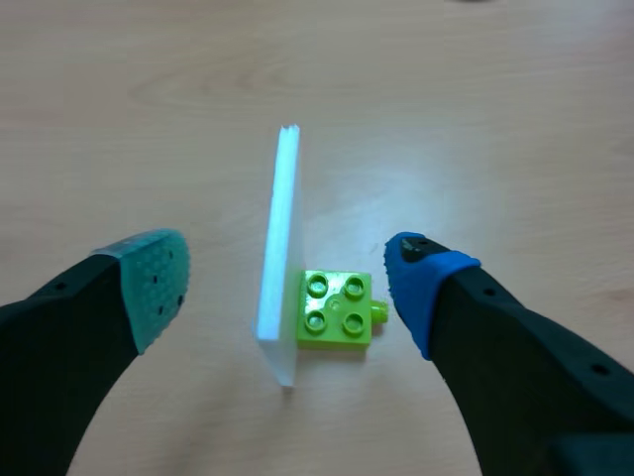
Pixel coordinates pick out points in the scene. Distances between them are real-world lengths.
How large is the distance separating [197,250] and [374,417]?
0.434ft

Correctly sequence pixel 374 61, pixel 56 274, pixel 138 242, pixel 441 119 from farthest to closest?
pixel 374 61
pixel 441 119
pixel 56 274
pixel 138 242

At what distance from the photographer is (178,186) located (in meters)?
0.246

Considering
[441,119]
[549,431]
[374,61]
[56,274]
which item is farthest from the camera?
[374,61]

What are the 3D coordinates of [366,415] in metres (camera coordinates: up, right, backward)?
(-0.086, 0.021, -0.186)

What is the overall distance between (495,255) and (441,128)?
0.093 metres

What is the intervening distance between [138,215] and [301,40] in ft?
0.593

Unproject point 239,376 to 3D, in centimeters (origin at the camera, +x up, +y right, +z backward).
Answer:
(-7.1, -4.3, -19.6)

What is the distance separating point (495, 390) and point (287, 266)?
0.060 meters

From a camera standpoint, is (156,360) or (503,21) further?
(503,21)

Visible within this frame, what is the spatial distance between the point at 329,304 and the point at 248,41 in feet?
0.755

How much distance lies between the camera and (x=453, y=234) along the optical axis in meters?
0.223

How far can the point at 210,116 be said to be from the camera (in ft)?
0.886

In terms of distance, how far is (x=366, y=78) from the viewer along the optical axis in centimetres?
27.7

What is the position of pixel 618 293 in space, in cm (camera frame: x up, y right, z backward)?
(-3.1, 16.0, -20.7)

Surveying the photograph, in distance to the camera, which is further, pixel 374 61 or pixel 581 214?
pixel 374 61

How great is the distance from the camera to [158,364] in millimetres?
199

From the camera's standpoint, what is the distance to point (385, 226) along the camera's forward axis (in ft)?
0.742

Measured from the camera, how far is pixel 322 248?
8.68 inches

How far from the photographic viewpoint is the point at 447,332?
4.06 inches

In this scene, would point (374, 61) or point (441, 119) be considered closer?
point (441, 119)

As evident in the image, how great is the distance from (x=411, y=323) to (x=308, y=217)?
0.121 metres

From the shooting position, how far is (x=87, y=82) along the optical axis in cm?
28.3
